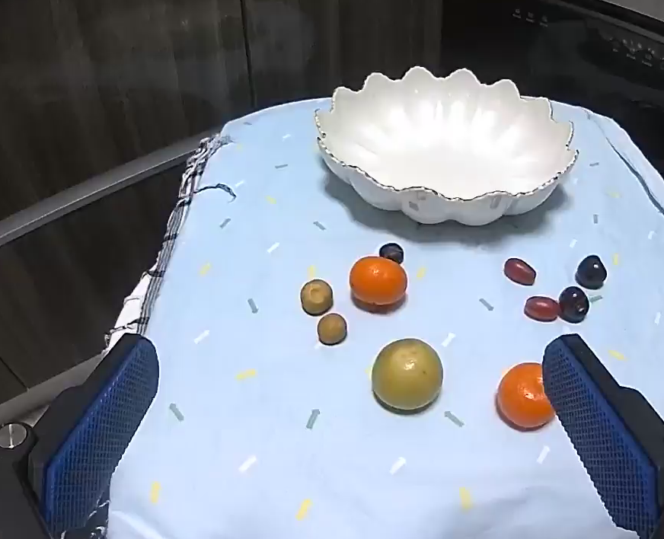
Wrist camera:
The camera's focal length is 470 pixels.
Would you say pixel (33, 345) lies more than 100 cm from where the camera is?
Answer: No.
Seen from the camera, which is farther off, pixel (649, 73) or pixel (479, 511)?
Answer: Pixel (649, 73).
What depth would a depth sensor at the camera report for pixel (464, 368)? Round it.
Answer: 33 cm.
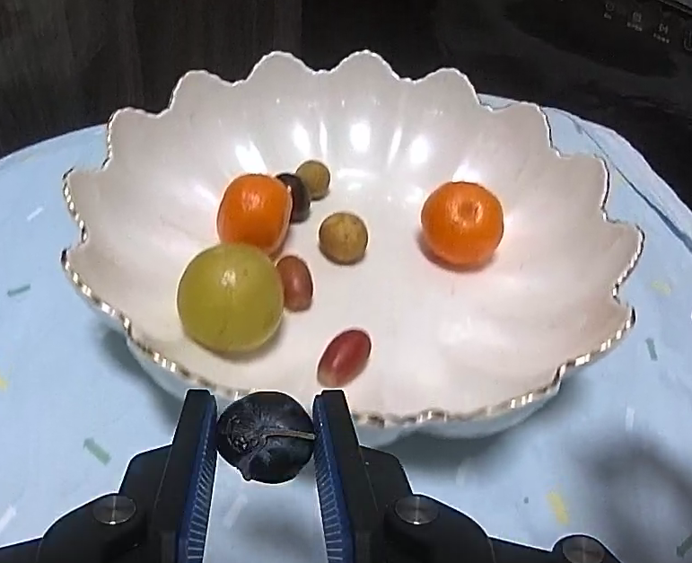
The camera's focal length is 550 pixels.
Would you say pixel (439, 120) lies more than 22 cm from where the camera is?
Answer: Yes.
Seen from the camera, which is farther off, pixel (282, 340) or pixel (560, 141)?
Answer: Pixel (560, 141).
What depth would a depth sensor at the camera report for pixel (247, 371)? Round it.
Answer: 24 cm.
